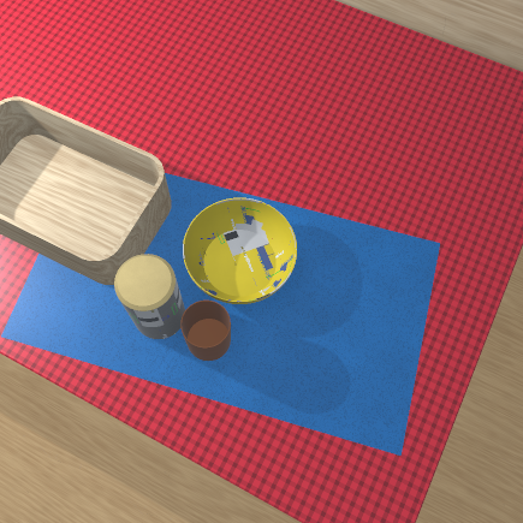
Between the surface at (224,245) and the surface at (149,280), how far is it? Roughly 16.8 centimetres.
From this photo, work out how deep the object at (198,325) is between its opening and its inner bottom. Roughly 6.5 centimetres.
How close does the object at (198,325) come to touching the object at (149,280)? Roughly 0.9 centimetres.
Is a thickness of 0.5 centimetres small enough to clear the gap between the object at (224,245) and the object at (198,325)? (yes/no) Yes.
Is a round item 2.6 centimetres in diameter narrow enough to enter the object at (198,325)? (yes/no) Yes.
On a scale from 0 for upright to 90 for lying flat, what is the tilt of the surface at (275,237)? Roughly 37°.
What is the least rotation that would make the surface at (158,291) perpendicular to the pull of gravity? Roughly 1°.
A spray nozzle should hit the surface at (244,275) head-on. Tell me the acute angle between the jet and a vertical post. Roughly 0°.
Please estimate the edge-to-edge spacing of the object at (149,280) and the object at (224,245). Roughly 2.1 centimetres.
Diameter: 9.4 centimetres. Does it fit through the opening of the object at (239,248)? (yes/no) Yes.
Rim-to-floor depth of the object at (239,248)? Roughly 4.4 centimetres.
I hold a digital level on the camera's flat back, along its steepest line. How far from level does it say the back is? Roughly 24°.
